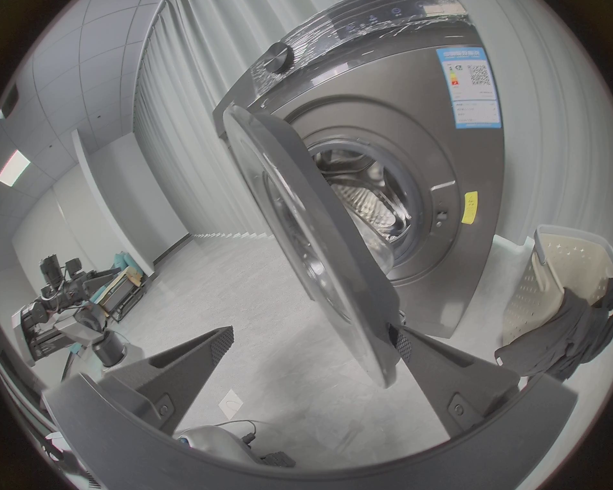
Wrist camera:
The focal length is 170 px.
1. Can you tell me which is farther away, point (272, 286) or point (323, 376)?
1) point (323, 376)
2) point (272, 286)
2
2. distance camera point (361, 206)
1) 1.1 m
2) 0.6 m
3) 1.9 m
2
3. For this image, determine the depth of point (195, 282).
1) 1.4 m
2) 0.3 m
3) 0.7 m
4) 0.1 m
1
